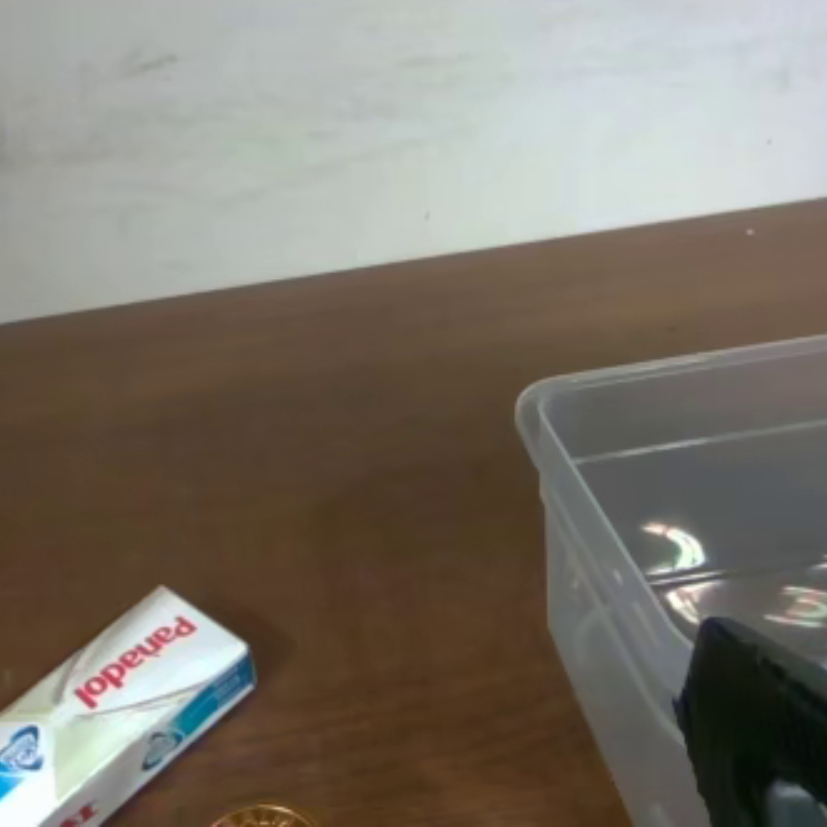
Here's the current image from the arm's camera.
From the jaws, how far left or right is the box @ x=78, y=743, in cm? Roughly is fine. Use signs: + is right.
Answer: -7
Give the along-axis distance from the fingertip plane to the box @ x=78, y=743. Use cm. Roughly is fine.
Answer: 11
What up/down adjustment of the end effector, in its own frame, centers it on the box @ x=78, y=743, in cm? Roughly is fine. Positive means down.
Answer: 14
